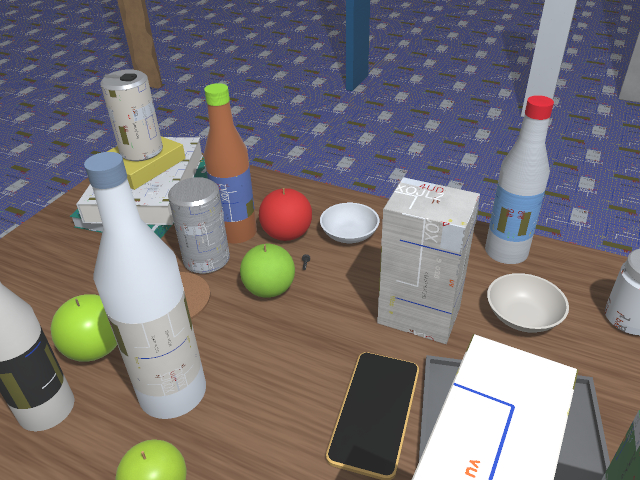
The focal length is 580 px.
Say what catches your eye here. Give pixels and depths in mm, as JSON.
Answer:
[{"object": "can", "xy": [132, 116], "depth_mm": 840}, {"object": "bowl", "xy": [349, 222], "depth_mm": 889}, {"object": "box", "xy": [425, 257], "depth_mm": 634}, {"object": "bottle", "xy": [521, 187], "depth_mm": 733}]

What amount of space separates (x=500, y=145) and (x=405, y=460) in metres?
1.992

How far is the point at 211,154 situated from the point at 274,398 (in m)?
0.332

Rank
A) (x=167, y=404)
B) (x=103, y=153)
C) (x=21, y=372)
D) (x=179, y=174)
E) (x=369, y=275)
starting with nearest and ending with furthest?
(x=103, y=153), (x=21, y=372), (x=167, y=404), (x=369, y=275), (x=179, y=174)

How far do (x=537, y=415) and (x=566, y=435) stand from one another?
1.195 ft

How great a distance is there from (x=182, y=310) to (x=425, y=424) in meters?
0.276

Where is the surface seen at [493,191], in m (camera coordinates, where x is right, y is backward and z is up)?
(0.631, -2.115, 0.176)

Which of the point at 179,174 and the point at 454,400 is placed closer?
the point at 454,400

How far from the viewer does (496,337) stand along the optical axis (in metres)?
0.708

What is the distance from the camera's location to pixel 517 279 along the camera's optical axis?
75.3cm

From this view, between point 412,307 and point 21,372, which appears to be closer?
point 21,372

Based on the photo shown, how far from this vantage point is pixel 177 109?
2703 millimetres

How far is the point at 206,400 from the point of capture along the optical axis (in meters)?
0.648

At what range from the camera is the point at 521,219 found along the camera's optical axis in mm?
762

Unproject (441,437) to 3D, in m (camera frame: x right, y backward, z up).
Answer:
(0.058, -0.278, -0.095)

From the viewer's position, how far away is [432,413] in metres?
0.624

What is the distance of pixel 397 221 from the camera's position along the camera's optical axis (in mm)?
621

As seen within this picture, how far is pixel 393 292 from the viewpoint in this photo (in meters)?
0.687
